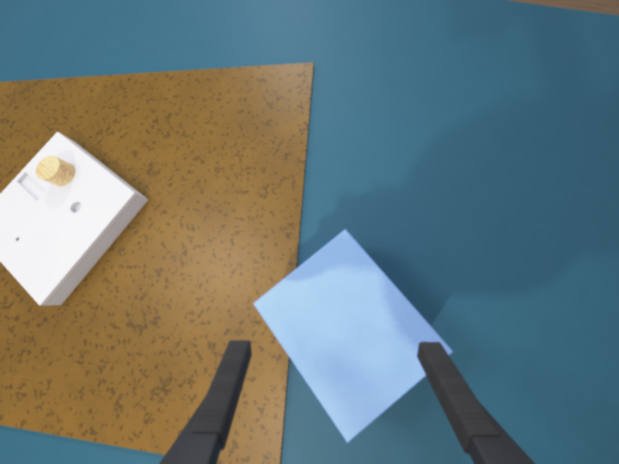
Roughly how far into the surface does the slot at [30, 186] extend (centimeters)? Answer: about 0.4 cm
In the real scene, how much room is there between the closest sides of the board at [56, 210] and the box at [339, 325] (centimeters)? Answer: about 17.4 cm
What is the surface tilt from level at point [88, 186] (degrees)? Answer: about 0°
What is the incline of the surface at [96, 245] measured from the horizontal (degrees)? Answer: about 89°
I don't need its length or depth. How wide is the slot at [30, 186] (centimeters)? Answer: about 1.3 cm
